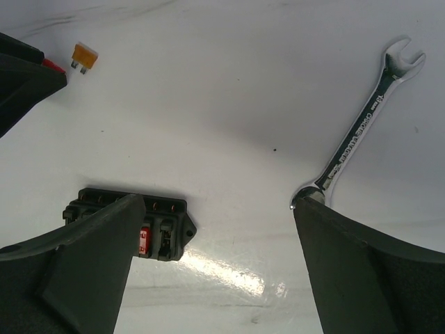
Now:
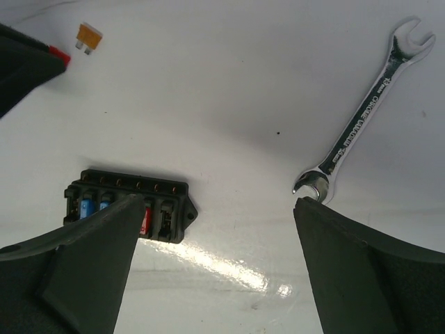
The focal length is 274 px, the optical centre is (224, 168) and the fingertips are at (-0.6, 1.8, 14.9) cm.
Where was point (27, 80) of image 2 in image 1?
[27, 97]
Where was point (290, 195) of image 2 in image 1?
[288, 210]
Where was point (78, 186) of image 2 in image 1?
[76, 206]
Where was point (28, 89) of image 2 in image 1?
[28, 106]
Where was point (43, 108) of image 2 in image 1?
[41, 124]
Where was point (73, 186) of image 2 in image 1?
[71, 206]
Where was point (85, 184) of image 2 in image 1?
[83, 204]
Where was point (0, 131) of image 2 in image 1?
[1, 146]
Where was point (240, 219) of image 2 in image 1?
[239, 235]
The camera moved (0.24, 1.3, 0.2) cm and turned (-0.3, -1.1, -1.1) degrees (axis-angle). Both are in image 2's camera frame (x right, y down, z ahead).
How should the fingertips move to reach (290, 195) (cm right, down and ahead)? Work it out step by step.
In image 1: (288, 210)
Lens distortion: small
With the camera's turn undone = (288, 210) rotated by (0.3, 1.1, 1.1) degrees = (293, 210)
Shift in y = 210 - 195 = 15 px
Pixels from centre = 210 - 168 = 42 px
Depth = (focal length * move down - pixels from centre * move ahead) / shift = (274 * 1.3 - 42 * 0.2) / 15 = (356.2 - 8.4) / 15 = 347.8 / 15 = 23.2 cm
Right of the camera = (x - centre x) * depth / focal length = (290 - 224) * 23.2 / 274 = 5.6 cm
Down from the camera = (y - centre y) * depth / focal length = (195 - 168) * 23.2 / 274 = 2.3 cm
Offset = (right, down, depth) - fingertips = (5.6, 2.3, 23.2) - (-0.6, 1.8, 14.9) = (6.2, 0.5, 8.3) cm
Between the fingers? no
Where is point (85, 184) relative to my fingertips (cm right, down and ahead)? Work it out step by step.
In image 1: (83, 204)
Lens distortion: small
With the camera's turn undone = (83, 204) rotated by (0.3, 1.1, 1.1) degrees = (89, 200)
Shift in y = 200 - 184 = 16 px
Pixels from centre = 200 - 168 = 32 px
Depth = (focal length * move down - pixels from centre * move ahead) / shift = (274 * 1.3 - 32 * 0.2) / 16 = (356.2 - 6.4) / 16 = 349.8 / 16 = 21.9 cm
Right of the camera = (x - centre x) * depth / focal length = (85 - 224) * 21.9 / 274 = -11.1 cm
Down from the camera = (y - centre y) * depth / focal length = (184 - 168) * 21.9 / 274 = 1.3 cm
Offset = (right, down, depth) - fingertips = (-11.1, 1.3, 21.9) - (-0.6, 1.8, 14.9) = (-10.5, -0.5, 7.0) cm
Between the fingers? no
